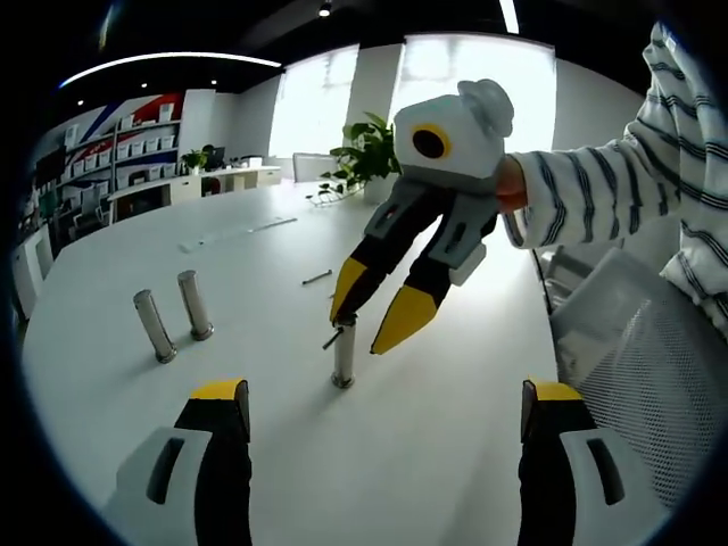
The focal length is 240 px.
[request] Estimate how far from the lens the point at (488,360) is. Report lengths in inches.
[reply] 8.6 in
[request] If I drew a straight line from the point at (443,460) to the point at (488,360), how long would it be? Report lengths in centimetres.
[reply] 12.3 cm
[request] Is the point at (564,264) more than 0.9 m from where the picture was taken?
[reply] yes
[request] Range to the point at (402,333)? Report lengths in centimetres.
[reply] 14.1 cm
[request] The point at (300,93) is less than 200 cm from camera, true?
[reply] no
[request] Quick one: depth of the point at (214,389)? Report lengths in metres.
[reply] 0.076 m
